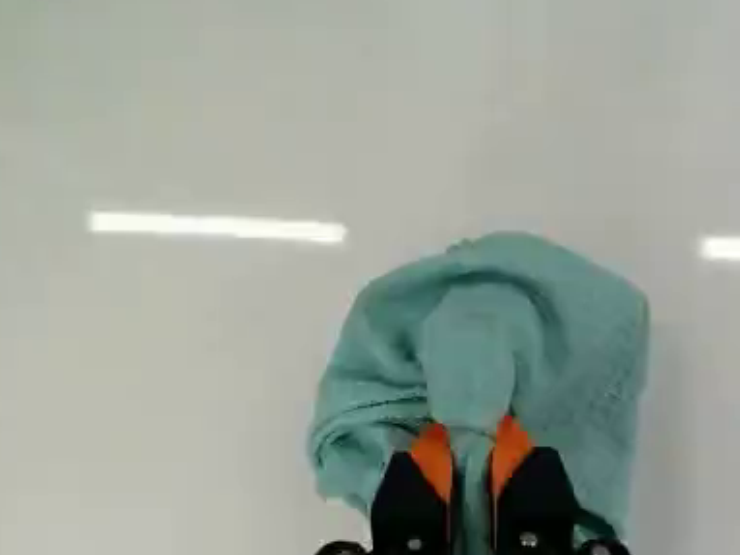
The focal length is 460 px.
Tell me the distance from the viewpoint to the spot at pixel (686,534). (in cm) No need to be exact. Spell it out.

Nineteen centimetres.

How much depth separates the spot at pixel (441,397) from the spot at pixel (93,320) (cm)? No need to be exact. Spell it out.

Twenty-one centimetres.

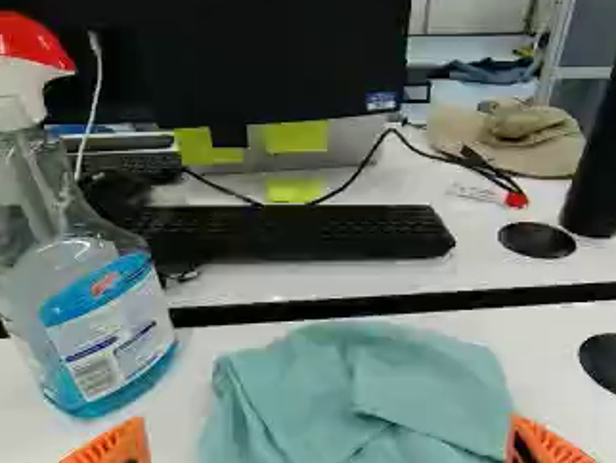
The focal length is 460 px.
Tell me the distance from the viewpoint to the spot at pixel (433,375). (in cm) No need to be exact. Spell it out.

Thirty-four centimetres.

